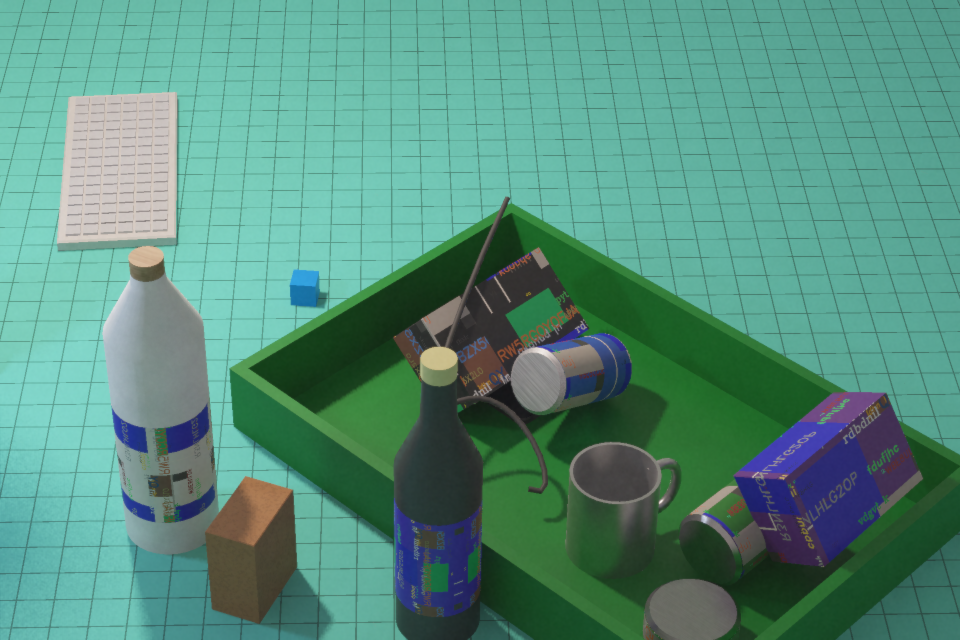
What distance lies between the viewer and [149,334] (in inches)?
71.58

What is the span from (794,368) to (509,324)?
0.284m

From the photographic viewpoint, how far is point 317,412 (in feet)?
6.965

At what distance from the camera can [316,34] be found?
271.1 centimetres

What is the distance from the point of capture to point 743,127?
255.5 centimetres

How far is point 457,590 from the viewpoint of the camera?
183.9 centimetres

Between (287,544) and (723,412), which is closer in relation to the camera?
(287,544)

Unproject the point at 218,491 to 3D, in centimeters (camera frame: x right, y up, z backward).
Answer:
(-25.1, -16.5, -203.4)

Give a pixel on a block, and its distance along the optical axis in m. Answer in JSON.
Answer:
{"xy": [304, 288], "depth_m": 2.250}

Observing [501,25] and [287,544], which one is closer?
[287,544]

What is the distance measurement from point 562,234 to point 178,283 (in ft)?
1.377

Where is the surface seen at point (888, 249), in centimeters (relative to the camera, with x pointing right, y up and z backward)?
(45.6, 7.9, -236.2)

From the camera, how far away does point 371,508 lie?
198.8 cm

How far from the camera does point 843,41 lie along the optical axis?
107.01 inches

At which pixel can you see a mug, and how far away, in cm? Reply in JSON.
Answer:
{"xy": [610, 525], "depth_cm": 190.4}

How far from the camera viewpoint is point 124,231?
233.8 centimetres

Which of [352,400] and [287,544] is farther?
[352,400]

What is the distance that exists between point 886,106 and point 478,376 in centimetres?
79.0

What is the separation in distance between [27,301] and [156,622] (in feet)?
1.660
